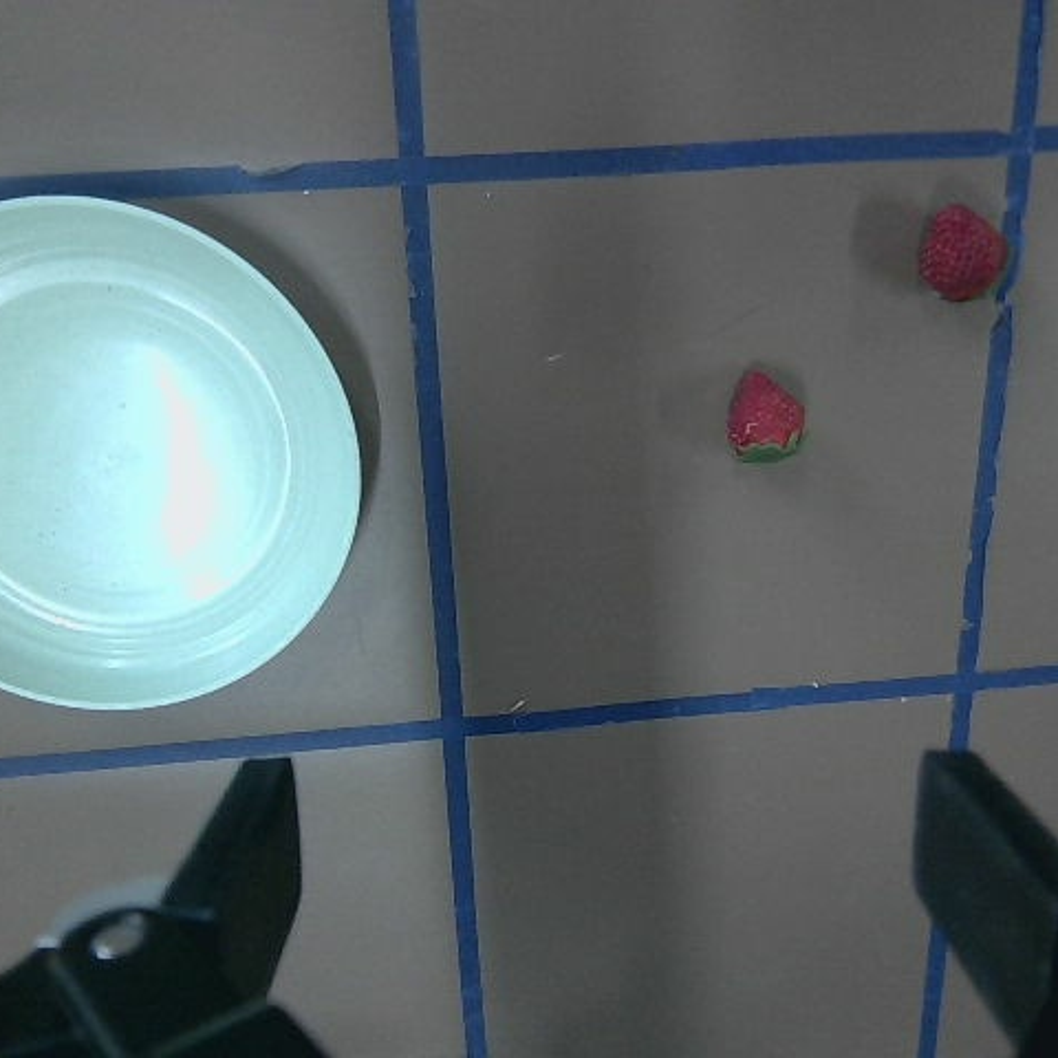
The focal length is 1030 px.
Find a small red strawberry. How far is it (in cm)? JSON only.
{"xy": [962, 252], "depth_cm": 39.2}
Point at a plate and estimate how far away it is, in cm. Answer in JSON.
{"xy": [84, 439], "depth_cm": 40.5}
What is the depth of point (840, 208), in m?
0.409
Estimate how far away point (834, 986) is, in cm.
53.3
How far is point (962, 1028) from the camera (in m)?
0.549
